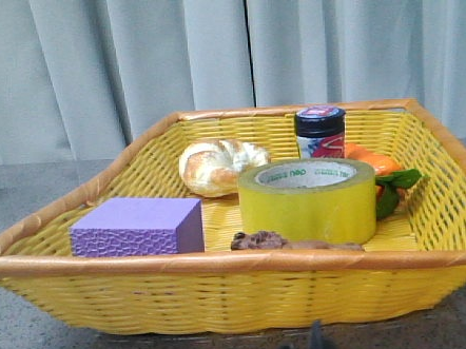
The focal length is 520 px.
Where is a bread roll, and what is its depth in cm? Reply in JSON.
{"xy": [218, 165], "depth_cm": 50.0}
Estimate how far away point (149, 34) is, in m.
0.72
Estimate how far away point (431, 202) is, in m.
0.40
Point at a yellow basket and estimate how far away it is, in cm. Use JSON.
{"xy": [278, 284], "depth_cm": 26.3}
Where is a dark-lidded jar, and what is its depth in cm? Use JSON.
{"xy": [319, 131], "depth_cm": 47.9}
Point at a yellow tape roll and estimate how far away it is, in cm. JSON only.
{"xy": [308, 198], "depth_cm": 36.7}
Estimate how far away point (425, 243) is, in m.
0.38
